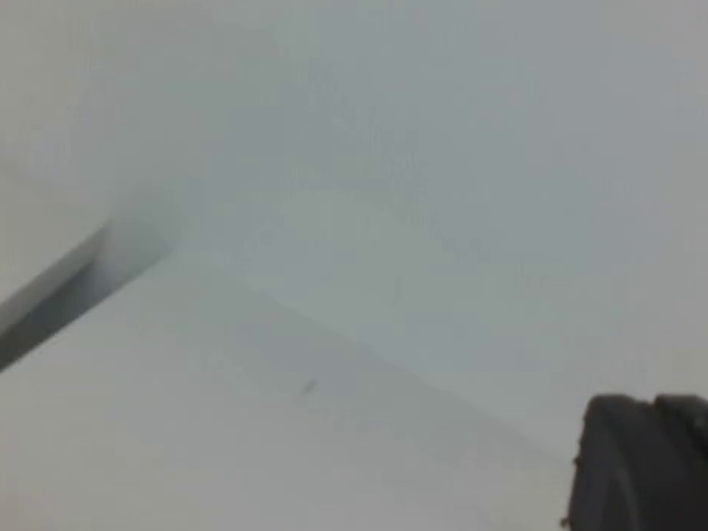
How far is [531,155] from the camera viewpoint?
59.4 cm

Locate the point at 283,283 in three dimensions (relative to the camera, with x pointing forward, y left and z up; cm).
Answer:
(66.7, 5.1, -1.3)

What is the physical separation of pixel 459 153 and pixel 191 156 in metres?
0.191

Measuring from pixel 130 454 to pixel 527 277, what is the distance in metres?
0.294

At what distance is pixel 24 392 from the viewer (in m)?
0.474

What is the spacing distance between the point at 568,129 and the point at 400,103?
10.7 centimetres

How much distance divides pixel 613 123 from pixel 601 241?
0.077 m

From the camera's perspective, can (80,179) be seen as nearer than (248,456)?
No

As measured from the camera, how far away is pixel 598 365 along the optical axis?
0.634 m

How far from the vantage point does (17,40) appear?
65.2 centimetres

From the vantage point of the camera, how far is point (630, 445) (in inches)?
3.92

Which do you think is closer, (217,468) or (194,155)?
(217,468)

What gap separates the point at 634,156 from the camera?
58.0 centimetres

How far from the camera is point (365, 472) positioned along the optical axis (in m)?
0.521

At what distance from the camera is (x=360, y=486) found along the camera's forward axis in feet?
1.663

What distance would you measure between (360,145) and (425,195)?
5.5 cm

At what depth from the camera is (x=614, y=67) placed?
0.566 m

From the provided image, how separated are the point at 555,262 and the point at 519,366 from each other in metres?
0.081

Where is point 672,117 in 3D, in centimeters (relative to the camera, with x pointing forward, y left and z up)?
(56.8, -19.2, 9.0)

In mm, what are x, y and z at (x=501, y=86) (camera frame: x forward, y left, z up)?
(583, -93, 113)
